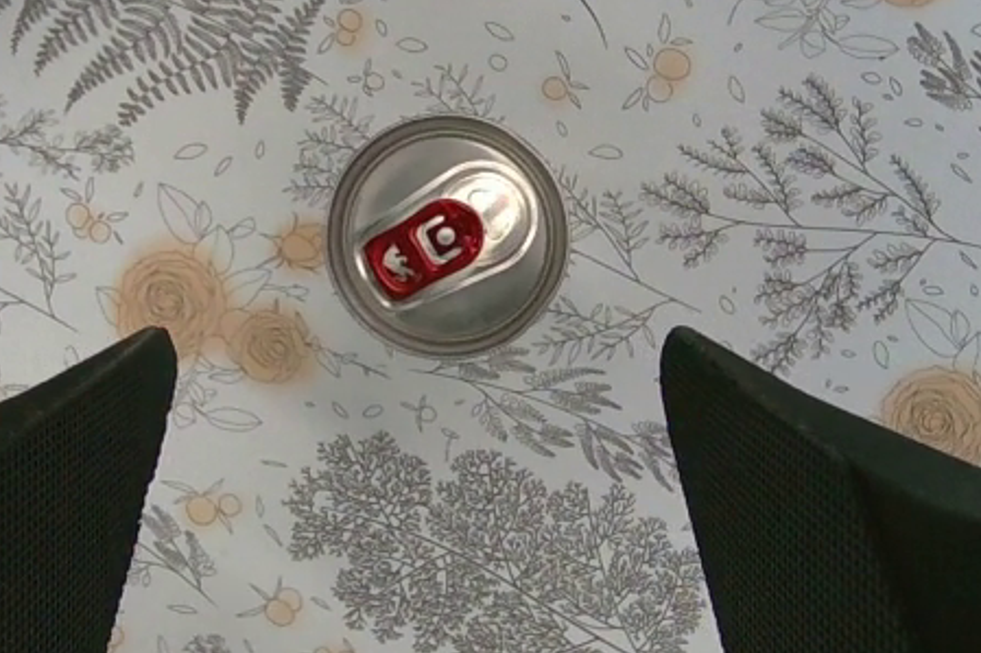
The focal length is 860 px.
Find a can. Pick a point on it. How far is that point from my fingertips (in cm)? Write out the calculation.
Where the fingertips would meet: at (414, 345), depth ~ 14.9 cm
Can: at (448, 215), depth ~ 17.8 cm
Ahead = object depth - fingertip depth = 17.8 - 14.9 = 2.9 cm
Right of the fingertips ~ 0.7 cm
Down from the fingertips ~ -2.3 cm
Total distance = sqrt(ahead**2 + right**2 + down**2) = sqrt(2.9**2 + 0.7**2 + (-2.3)**2) = 3.8 cm
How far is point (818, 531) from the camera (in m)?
0.09
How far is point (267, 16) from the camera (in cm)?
31.6
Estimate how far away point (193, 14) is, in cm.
31.8
